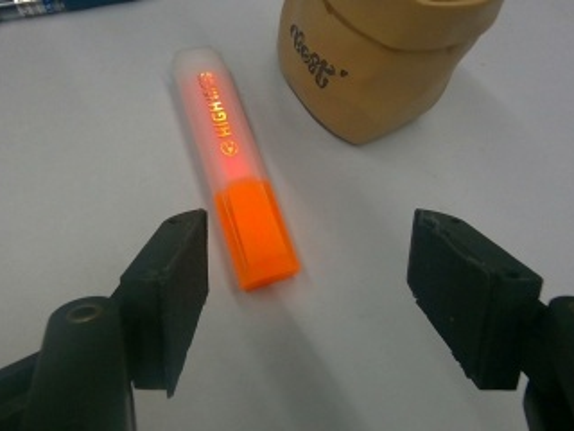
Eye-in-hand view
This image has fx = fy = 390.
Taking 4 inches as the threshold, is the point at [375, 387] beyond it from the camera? yes
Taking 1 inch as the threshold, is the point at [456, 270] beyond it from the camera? yes
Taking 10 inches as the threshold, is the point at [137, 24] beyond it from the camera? no
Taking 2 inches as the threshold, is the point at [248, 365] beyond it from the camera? yes
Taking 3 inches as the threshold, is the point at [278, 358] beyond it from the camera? yes
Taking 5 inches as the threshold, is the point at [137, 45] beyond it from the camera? yes
